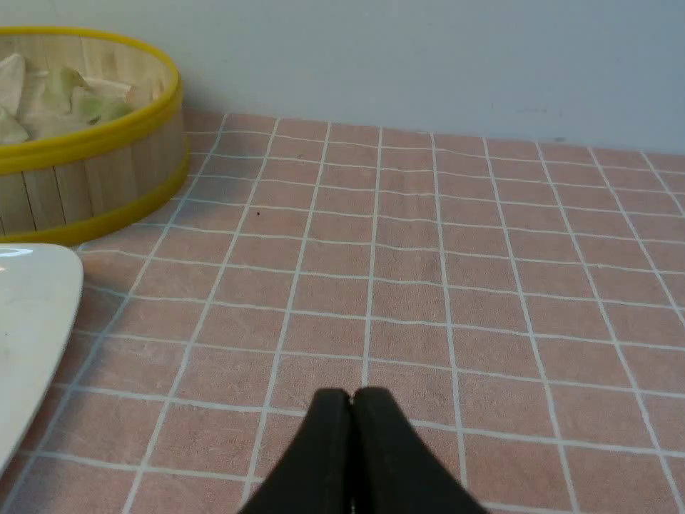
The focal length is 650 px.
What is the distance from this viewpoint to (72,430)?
29.6 centimetres

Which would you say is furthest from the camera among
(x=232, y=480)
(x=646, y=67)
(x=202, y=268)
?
(x=646, y=67)

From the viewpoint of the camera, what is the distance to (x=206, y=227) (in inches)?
17.73

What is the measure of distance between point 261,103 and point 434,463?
0.560 metres

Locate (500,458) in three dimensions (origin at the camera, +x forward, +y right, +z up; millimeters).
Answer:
(298, 73, -93)

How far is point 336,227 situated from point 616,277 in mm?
190

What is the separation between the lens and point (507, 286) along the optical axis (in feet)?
1.357

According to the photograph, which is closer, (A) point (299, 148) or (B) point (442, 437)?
(B) point (442, 437)

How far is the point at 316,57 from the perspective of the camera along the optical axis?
582 mm

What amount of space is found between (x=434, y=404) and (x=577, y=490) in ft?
0.243

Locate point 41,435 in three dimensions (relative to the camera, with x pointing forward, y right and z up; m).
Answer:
(0.292, -0.137, -0.081)

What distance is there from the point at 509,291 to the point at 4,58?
0.469 meters

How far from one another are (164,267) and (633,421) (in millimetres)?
280

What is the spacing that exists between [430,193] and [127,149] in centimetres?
23.0

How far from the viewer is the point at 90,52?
22.37 inches

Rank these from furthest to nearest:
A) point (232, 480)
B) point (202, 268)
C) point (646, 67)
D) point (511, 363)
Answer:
point (646, 67)
point (202, 268)
point (511, 363)
point (232, 480)

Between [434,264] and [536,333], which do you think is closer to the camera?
[536,333]

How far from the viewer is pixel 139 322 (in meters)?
0.363

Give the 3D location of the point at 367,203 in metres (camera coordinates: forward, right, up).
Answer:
(0.492, 0.019, 0.040)

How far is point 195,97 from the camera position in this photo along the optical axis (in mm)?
616

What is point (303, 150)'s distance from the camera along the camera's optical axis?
0.562m

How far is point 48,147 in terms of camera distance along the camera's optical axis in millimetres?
383

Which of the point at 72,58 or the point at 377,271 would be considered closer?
the point at 377,271
